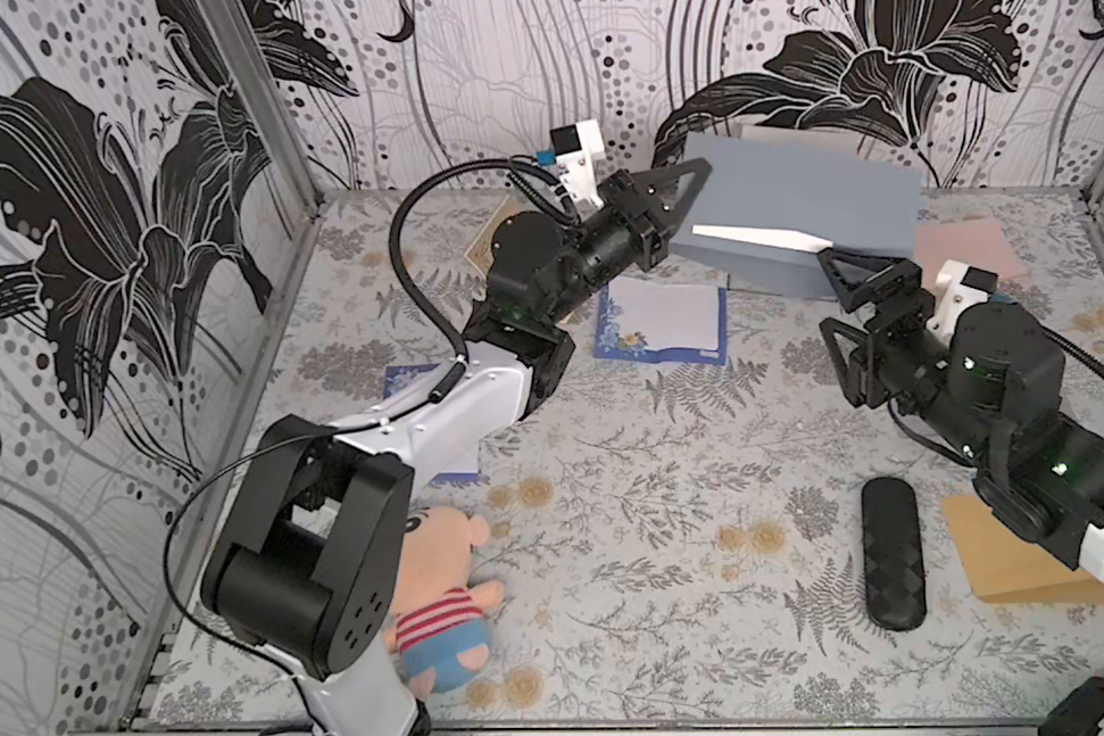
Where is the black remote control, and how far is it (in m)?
(889, 503), 0.907 m
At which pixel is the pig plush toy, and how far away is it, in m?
(437, 635), 0.781 m
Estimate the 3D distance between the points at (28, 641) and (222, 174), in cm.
54.6
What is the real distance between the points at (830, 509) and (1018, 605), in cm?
20.8
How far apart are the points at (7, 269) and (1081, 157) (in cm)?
130.2
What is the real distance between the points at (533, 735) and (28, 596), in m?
0.469
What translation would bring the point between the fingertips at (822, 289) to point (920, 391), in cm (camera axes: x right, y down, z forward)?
5.2, 7.5, -11.4
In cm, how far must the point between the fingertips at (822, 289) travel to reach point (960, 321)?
18.6
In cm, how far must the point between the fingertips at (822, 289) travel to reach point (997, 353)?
21.6
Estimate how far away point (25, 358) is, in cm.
73.0
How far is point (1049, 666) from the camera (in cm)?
81.7
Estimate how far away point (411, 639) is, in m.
0.781
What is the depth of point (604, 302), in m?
1.091
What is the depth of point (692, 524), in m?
0.913
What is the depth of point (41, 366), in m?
0.744
